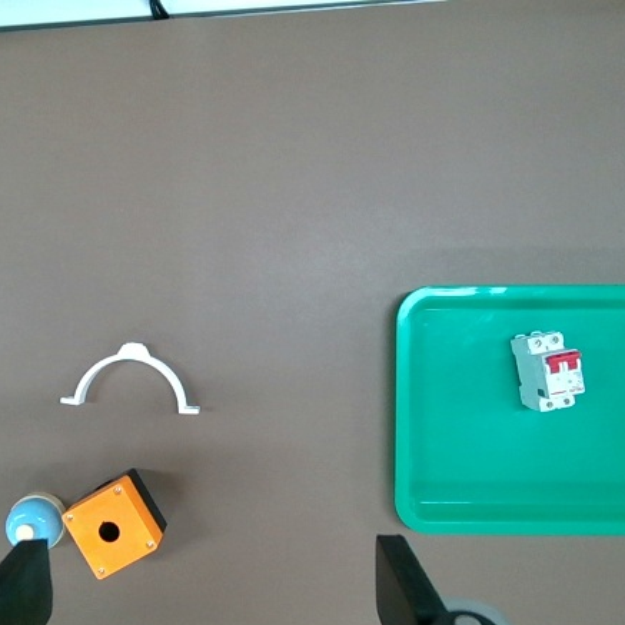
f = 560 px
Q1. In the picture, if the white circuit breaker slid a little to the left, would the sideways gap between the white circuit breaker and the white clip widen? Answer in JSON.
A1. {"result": "no"}

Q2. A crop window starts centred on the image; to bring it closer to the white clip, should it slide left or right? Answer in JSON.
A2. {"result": "left"}

